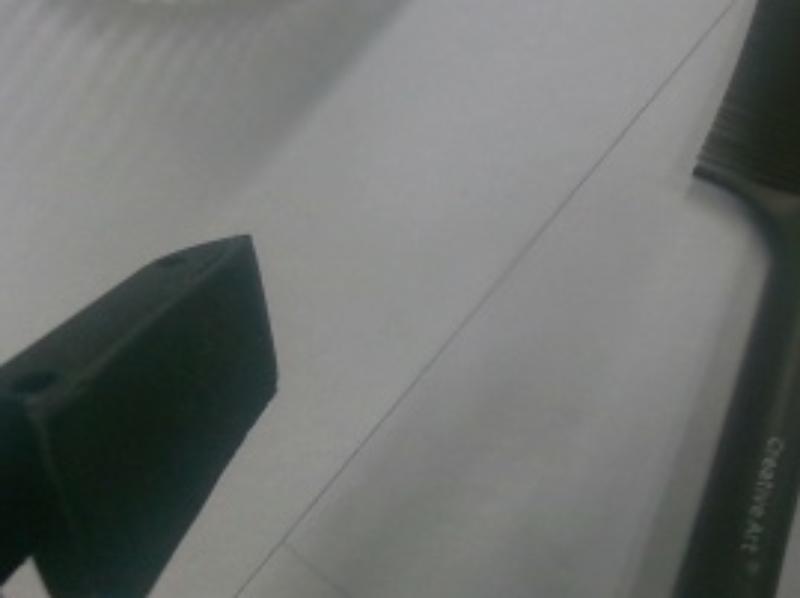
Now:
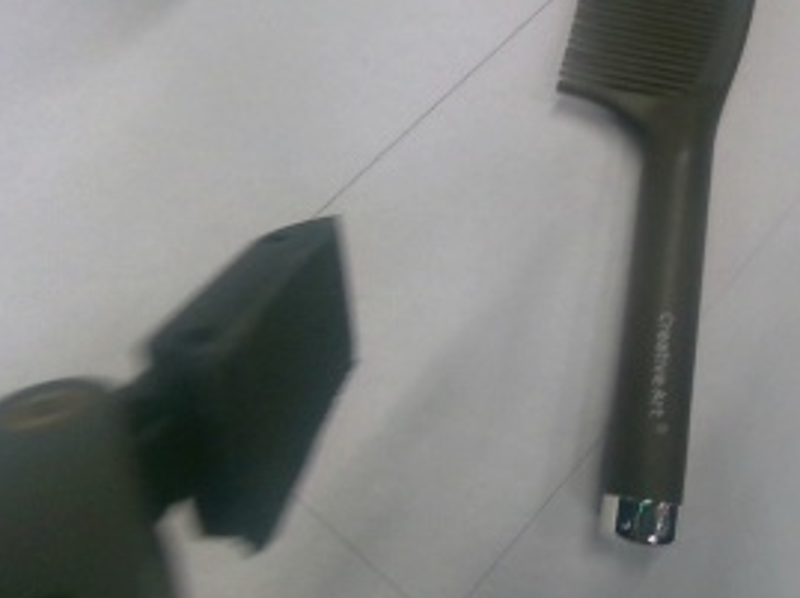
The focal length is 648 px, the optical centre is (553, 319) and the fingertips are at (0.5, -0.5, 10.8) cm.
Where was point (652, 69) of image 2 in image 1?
[796, 166]
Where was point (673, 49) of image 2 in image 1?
out of view
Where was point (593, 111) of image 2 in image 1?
[729, 201]
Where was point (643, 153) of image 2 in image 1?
[774, 257]
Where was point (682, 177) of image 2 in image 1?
out of view
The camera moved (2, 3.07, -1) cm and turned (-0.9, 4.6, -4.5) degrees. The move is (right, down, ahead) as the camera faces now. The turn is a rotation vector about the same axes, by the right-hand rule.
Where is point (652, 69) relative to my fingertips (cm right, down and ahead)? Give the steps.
Match in image 1: (796, 166)
Lens distortion: small
Corrected for the turn = (796, 166) rotated by (0.9, -4.6, 4.5) degrees = (750, 177)
Parallax in y = 177 − 69 = 108 px
Pixels from centre = 177 − 319 = -142 px
Depth = (focal length × move down − pixels from centre × move ahead) ÷ parallax = (648 × 3.07 − (-142) × (-1)) ÷ 108 = (1989.36 − 142) ÷ 108 = 1847.36 ÷ 108 = 17.1 cm
Right of the camera = (x − centre x) × depth ÷ focal length = (652 − 553) × 17.1 ÷ 648 = 2.6 cm
Down from the camera = (y − centre y) × depth ÷ focal length = (69 − 319) × 17.1 ÷ 648 = -6.6 cm
From the fingertips = (right, down, depth) − fingertips = (2.6, -6.6, 17.1) − (0.5, -0.5, 10.8) = (2.1, -6.1, 6.3) cm
Between the fingers? no
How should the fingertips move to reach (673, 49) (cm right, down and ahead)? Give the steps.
Match in image 1: out of view, so can't triangulate
Depth ≈ 18.0 cm
Right of the camera = (x − centre x) × depth ÷ focal length = (673 − 553) × 18.0 ÷ 648 = 3.3 cm
Down from the camera = (y − centre y) × depth ÷ focal length = (49 − 319) × 18.0 ÷ 648 = -7.5 cm
From the fingertips = (right, down, depth) − fingertips = (3.3, -7.5, 18.0) − (0.5, -0.5, 10.8) = (2.8, -7.0, 7.2) cm
Between the fingers? no
